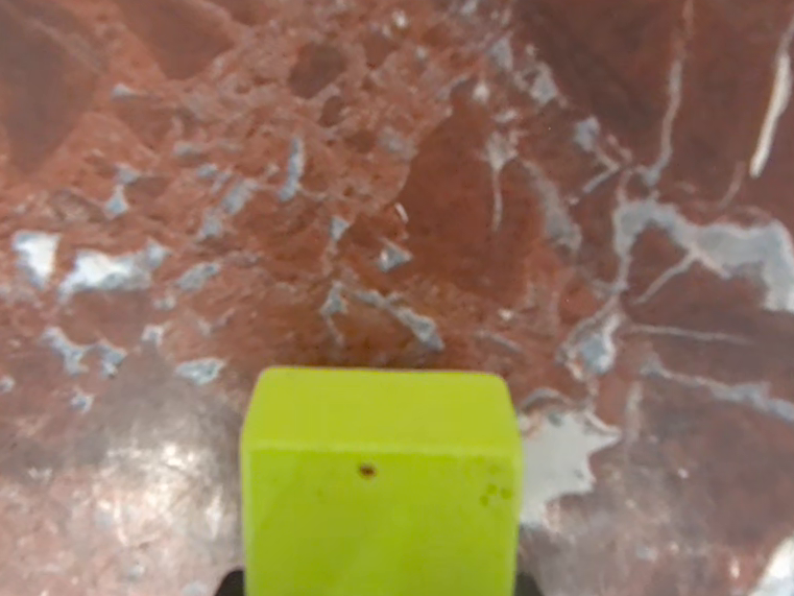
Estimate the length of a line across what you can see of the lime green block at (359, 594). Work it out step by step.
True size ≈ 3.0 cm
Edges: (247, 594), (511, 594)
Size in the image = 511 - 247 = 264 px
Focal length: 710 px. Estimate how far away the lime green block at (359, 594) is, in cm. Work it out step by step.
Depth = focal length * true size / size in the image = 710 * 3.0 / 264 = 8.1 cm
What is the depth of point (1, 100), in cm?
8.7
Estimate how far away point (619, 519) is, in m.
0.097
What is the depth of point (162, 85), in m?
0.086
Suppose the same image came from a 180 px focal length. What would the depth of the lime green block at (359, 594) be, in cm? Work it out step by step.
Depth = focal length * true size / size in the image = 180 * 3.0 / 264 = 2.0 cm
